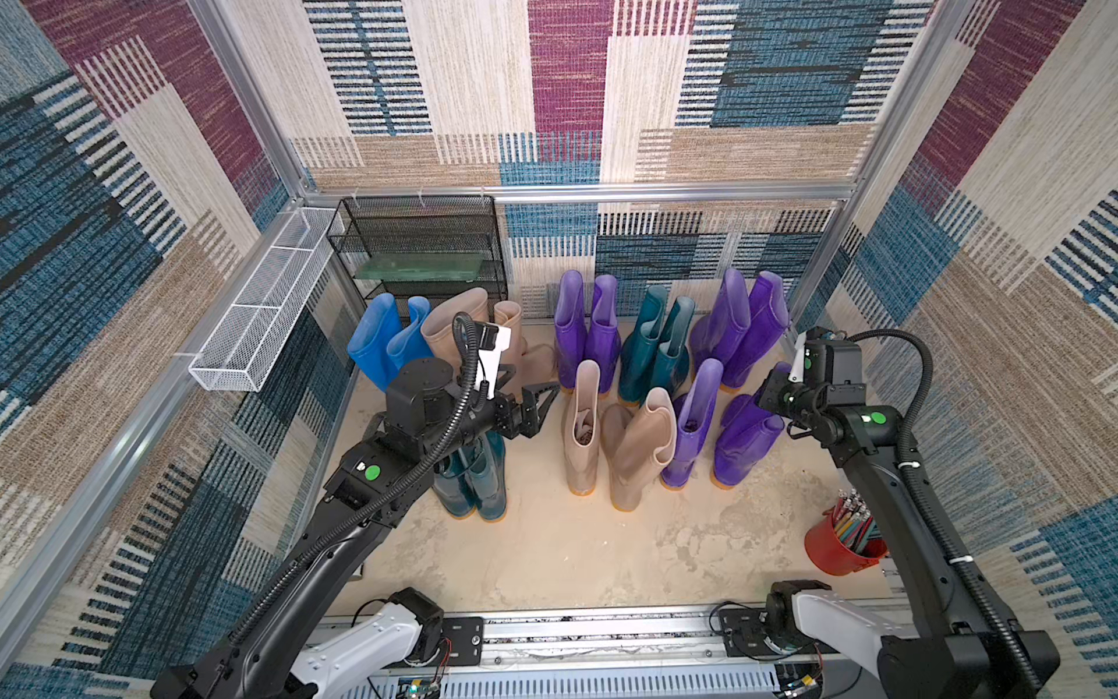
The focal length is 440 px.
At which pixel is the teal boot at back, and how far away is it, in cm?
(637, 349), 86.5 cm
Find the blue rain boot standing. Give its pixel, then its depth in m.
(376, 329), 0.842 m
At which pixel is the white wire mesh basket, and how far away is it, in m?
(240, 352), 0.720 m
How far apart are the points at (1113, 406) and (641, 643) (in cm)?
71.6
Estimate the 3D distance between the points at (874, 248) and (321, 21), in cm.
112.1
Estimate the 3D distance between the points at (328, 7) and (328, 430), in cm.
83.4
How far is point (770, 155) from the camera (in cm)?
91.9
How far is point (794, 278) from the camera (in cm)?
117.6
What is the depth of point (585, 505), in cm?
90.6
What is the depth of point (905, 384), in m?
0.867
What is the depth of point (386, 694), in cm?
70.9
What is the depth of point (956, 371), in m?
0.747
